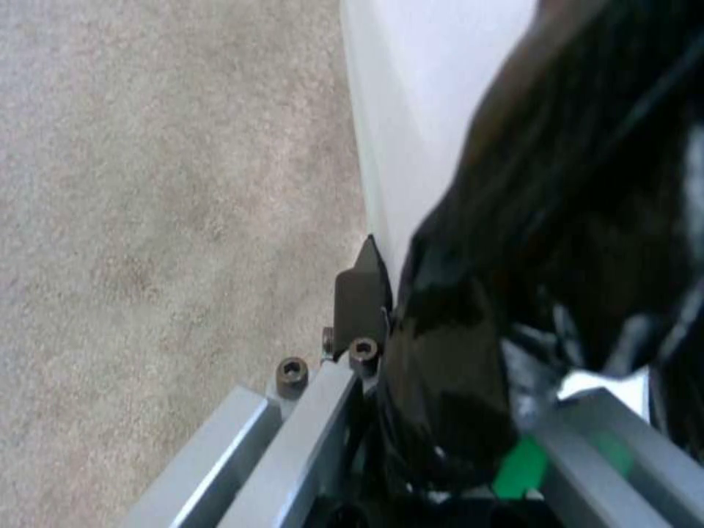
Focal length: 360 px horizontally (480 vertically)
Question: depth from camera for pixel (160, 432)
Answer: 12.4 inches

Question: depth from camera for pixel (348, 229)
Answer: 17.6 inches

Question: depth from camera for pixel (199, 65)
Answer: 13.0 inches

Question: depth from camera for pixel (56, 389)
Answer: 10.6 inches

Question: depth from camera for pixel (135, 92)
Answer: 11.8 inches

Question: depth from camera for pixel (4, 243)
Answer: 9.9 inches

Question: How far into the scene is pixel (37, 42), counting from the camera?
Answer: 10.2 inches

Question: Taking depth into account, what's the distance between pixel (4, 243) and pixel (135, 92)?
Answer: 5.0 inches

